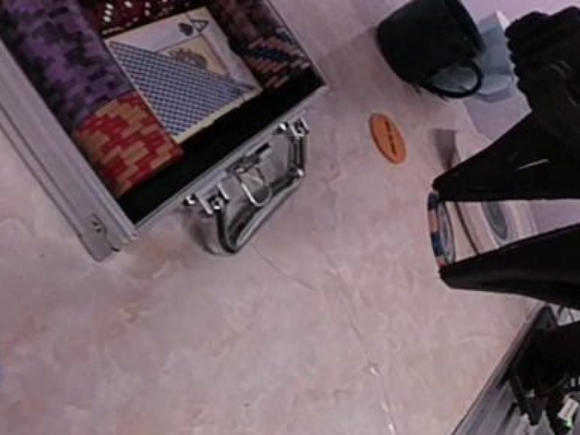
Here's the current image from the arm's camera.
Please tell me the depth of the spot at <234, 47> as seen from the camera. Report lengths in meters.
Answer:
approximately 0.312 metres
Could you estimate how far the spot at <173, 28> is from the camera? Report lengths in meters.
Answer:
approximately 0.279 metres
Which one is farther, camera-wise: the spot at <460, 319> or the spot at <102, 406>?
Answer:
the spot at <460, 319>
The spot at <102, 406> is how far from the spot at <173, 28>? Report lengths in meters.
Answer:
approximately 0.196 metres
